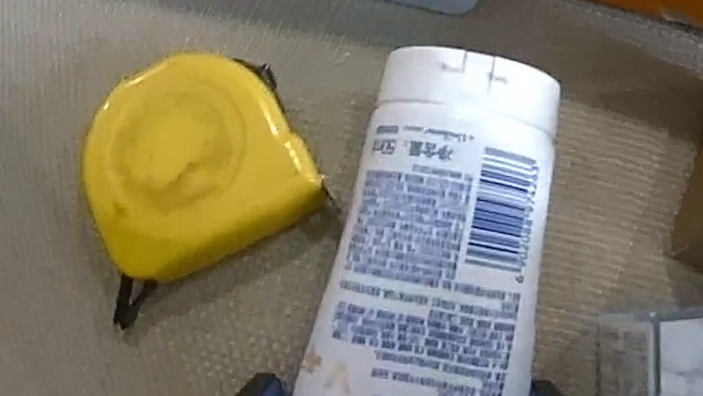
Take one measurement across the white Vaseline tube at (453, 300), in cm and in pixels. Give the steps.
Physical size ≈ 4.7 cm
Edge pixels: (329, 279), (535, 314)
Apparent size = sqrt((535 - 329)^2 + (314 - 279)^2) = 209 px
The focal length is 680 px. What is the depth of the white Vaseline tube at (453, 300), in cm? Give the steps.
Depth = focal length * physical size / apparent size = 680 * 4.7 / 209 = 15.3 cm
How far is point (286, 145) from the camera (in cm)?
15.7
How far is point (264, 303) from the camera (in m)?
0.170
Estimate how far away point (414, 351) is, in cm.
14.5
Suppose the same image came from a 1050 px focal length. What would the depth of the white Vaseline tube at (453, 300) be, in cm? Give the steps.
Depth = focal length * physical size / apparent size = 1050 * 4.7 / 209 = 23.6 cm
